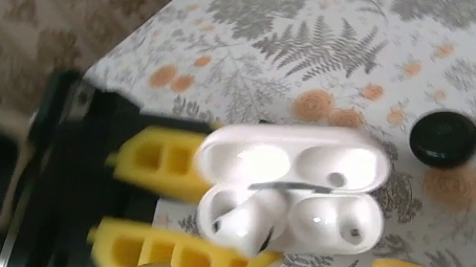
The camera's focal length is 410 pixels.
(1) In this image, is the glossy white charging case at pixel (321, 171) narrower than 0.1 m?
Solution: yes
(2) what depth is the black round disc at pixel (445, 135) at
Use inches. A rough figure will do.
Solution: ~12 in
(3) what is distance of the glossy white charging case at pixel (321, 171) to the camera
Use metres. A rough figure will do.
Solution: ~0.13 m
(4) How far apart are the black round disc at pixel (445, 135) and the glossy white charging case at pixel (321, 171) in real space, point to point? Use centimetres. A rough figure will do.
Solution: ~20 cm
